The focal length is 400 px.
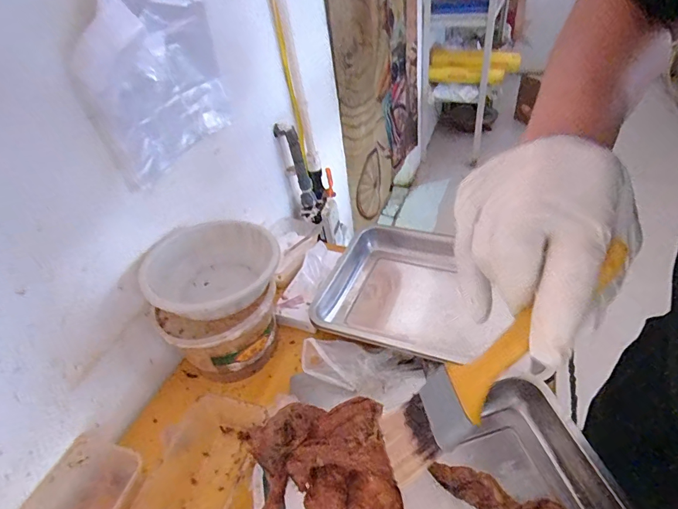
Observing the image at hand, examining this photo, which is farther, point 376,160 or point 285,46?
point 376,160

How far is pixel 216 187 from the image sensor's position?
76.1 centimetres

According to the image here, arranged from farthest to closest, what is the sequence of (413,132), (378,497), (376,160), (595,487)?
(413,132) > (376,160) > (595,487) > (378,497)

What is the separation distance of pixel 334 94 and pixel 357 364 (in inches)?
34.54

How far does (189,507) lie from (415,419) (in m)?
0.43

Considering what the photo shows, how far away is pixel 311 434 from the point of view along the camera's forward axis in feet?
0.93

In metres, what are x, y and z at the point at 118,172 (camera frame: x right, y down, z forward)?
(-0.300, -0.112, 0.559)

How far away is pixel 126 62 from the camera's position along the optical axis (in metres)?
0.49

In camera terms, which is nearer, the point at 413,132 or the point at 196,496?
the point at 196,496

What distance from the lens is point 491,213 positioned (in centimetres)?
21.0

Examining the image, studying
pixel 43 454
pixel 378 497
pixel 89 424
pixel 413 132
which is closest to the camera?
pixel 378 497

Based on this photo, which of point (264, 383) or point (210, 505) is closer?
point (210, 505)

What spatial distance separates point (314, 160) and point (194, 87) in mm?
454

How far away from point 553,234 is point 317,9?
3.293 ft

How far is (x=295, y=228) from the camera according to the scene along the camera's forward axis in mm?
888

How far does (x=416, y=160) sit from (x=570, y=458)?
2.26m

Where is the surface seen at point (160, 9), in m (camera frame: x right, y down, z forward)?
(-0.232, -0.319, 0.532)

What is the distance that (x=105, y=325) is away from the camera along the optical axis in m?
0.58

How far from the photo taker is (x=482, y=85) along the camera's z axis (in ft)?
7.48

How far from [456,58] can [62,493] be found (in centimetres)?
269.0

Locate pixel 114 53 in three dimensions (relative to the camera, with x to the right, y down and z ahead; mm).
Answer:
(-256, -230, 469)

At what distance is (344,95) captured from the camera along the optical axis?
4.212 ft

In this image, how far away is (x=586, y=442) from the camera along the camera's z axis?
0.49m
